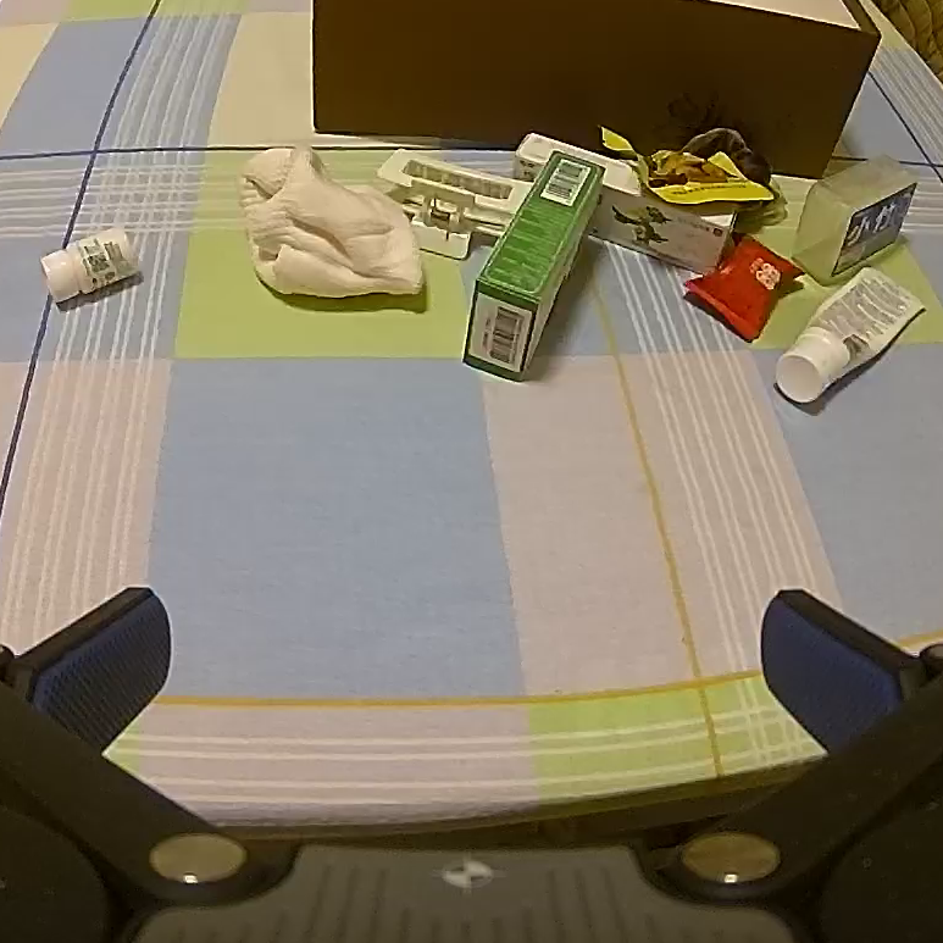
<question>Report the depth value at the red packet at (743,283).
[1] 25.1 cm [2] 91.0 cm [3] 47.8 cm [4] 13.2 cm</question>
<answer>[3] 47.8 cm</answer>
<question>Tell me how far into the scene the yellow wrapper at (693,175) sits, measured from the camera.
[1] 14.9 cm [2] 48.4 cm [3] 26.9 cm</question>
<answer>[2] 48.4 cm</answer>
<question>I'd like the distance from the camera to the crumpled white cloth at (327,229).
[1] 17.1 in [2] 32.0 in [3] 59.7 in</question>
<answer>[1] 17.1 in</answer>
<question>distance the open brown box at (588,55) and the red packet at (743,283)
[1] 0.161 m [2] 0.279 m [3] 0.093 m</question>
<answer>[1] 0.161 m</answer>
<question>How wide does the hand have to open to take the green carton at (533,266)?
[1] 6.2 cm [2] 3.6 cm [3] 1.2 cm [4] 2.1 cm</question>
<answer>[2] 3.6 cm</answer>
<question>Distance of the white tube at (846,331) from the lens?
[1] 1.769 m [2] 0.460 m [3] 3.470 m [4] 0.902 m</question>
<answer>[2] 0.460 m</answer>
